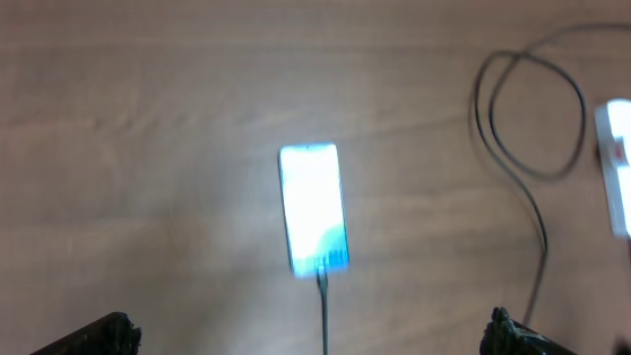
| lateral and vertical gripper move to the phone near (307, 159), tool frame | Left 0.010 m; down 0.084 m. |
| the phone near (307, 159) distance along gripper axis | 0.376 m. |
